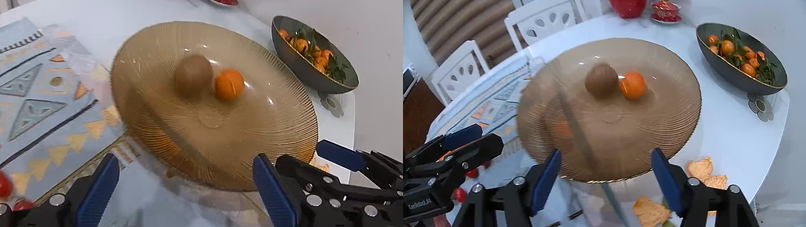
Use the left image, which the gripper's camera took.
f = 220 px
Q1. I want the one farther from the camera, the patterned mat at (9,94) or the orange at (229,83). Tell me briefly.
A1. I'd go with the orange.

Q2. is the orange at (229,83) thinner than 0.02 metres across
Yes or no?
A2. no

